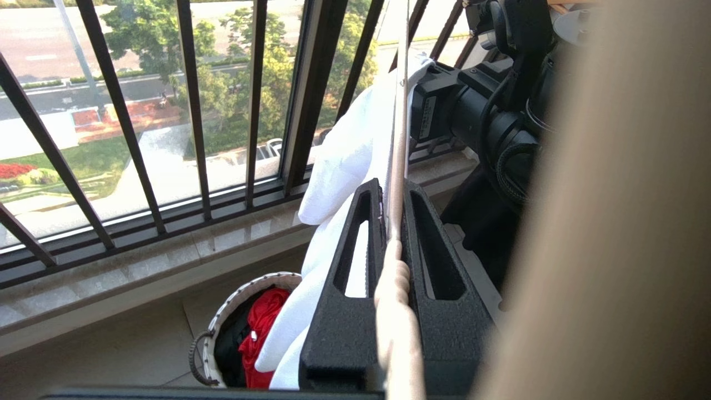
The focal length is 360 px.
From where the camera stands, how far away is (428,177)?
1.299m

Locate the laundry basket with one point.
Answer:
[219,319]
